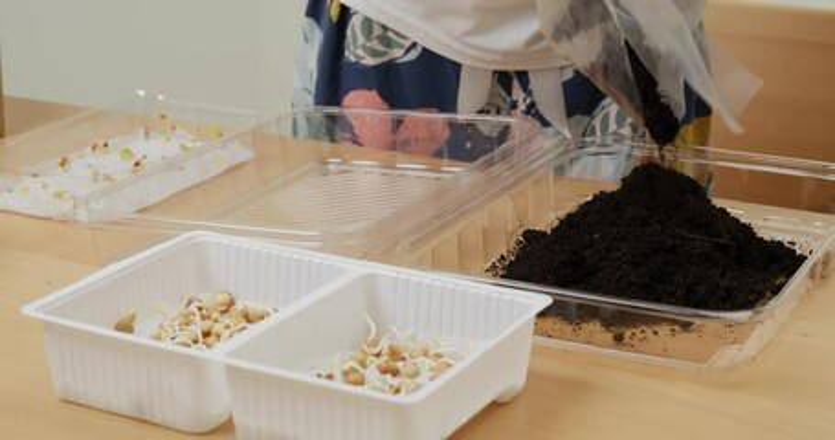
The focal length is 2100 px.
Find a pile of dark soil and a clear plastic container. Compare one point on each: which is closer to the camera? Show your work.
Pile of dark soil: at (654, 248), depth ~ 96.8 cm
Clear plastic container: at (331, 178), depth ~ 114.4 cm
Compare the depths: 96.8 < 114.4
Closer: pile of dark soil
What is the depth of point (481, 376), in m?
0.844
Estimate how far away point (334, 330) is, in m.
0.886
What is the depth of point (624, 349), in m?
0.917
